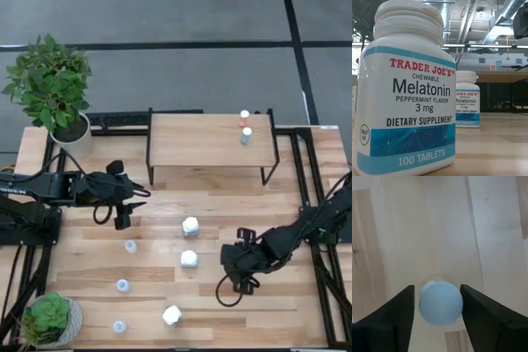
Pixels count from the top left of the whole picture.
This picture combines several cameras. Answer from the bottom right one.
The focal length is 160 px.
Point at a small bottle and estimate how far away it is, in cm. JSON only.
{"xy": [441, 302], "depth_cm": 9.2}
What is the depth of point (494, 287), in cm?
15.3
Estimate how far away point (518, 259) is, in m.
0.15
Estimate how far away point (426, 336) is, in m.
0.16
